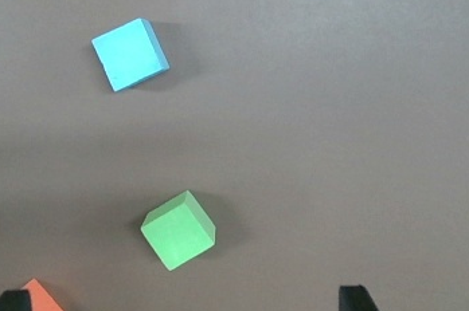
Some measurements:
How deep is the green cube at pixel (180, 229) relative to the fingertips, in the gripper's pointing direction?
40.2 centimetres ahead.
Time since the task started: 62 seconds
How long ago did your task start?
62 seconds ago.
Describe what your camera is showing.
My camera looks onto a plain grey surface with a few colourful blocks on the left side and dark gripper fingertips along the bottom edge.
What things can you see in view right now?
I can see a light blue cube, a green cube, part of an orange-red object and two black gripper tips on a grey surface.
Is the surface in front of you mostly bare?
Yes, mostly bare.
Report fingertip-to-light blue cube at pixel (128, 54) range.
42.1 centimetres.
